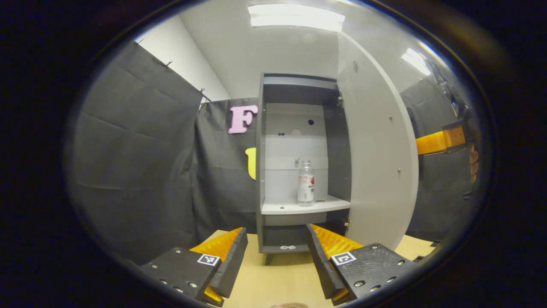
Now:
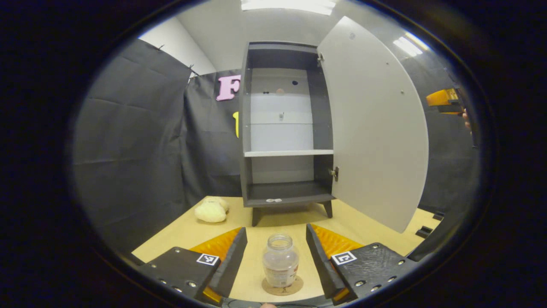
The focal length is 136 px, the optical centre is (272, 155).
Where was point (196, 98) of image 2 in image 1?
[208, 128]
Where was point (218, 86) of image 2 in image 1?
[230, 116]
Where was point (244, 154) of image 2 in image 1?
[260, 208]
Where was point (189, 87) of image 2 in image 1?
[200, 115]
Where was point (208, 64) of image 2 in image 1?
[220, 88]
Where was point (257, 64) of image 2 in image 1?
[271, 100]
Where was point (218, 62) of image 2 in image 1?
[230, 87]
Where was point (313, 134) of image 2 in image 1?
[328, 180]
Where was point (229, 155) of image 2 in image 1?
[243, 195]
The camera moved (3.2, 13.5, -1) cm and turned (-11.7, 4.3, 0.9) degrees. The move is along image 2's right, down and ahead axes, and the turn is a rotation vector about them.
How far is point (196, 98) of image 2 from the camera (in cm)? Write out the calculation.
Match in image 1: (208, 128)
Lens distortion: too large to triangulate
Depth by eye: about 110.8 cm
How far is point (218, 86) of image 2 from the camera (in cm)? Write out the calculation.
Match in image 1: (230, 116)
Lens distortion: too large to triangulate
Depth by eye: about 118.9 cm
